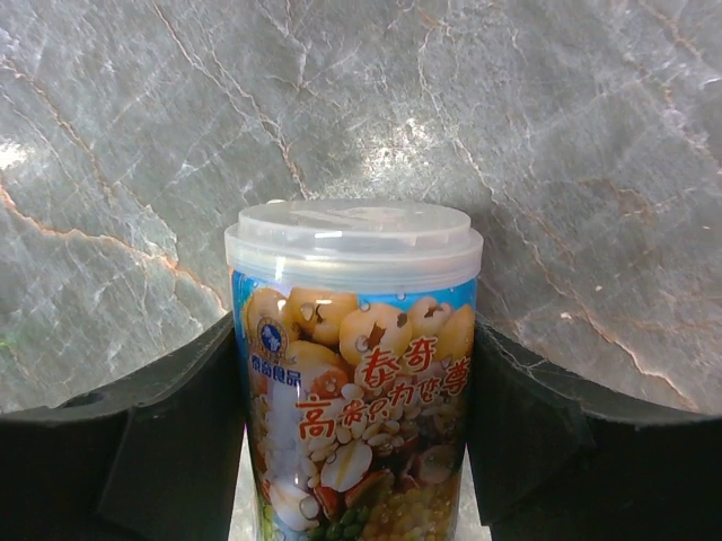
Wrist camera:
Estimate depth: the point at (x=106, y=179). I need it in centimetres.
18.0 centimetres
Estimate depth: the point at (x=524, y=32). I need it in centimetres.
14.3 centimetres
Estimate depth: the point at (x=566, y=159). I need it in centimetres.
14.7 centimetres
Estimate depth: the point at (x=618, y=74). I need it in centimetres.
13.9 centimetres
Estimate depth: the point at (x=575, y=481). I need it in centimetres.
6.5 centimetres
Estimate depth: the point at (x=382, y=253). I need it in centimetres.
9.4 centimetres
